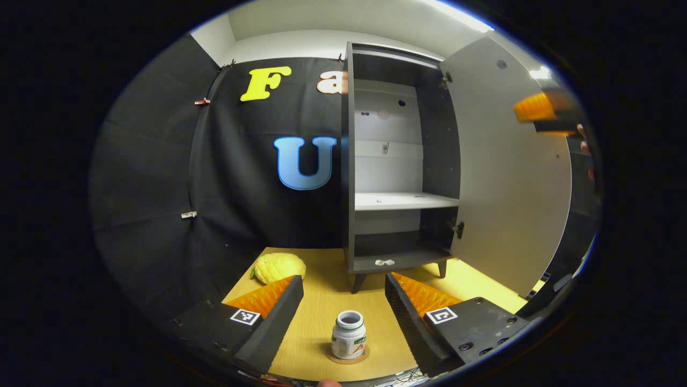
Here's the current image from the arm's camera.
(1) camera to pixel [378, 217] distance pls
Solution: 69.3 centimeters
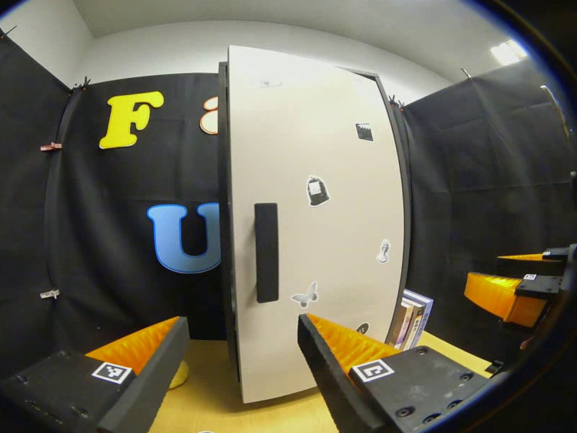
(2) camera to pixel [100, 252] distance pls
Solution: 66.4 centimeters
